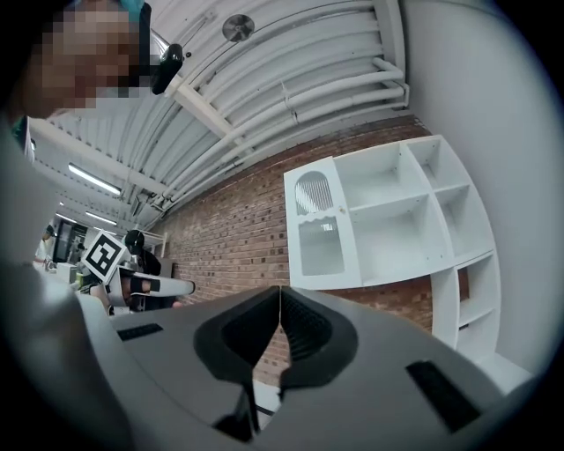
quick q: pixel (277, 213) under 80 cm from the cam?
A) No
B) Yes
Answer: A
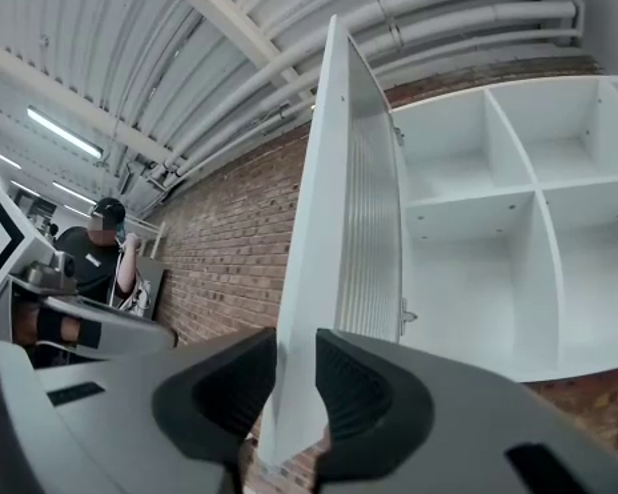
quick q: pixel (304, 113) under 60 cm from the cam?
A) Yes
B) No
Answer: B
